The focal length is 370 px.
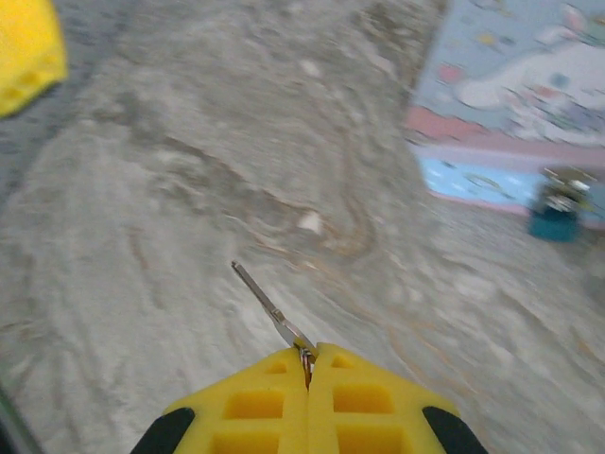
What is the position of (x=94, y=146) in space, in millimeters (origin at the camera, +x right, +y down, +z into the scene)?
(-299, -116, 522)

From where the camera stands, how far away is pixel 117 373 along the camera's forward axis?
13.34 inches

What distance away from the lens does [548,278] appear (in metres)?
0.219

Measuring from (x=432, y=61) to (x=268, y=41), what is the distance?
0.271m

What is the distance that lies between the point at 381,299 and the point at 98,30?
71.7 cm

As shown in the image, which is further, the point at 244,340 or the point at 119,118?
the point at 119,118

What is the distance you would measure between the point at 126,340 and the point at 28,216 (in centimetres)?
31.2

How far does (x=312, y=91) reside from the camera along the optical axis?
0.370 metres

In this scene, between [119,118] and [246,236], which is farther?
[119,118]

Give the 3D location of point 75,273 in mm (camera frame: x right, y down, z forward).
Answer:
(-266, 54, 426)

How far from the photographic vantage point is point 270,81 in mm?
404

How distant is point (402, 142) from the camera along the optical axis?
0.300 meters

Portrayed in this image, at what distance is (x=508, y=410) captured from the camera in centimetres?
20.4

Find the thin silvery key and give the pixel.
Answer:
[267,301]

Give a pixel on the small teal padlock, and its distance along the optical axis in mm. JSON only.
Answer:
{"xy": [554, 219], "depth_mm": 207}

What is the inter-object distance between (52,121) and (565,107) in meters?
0.746

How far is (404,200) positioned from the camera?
0.280 m

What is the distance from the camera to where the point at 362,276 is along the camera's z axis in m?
0.272

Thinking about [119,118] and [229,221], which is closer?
[229,221]
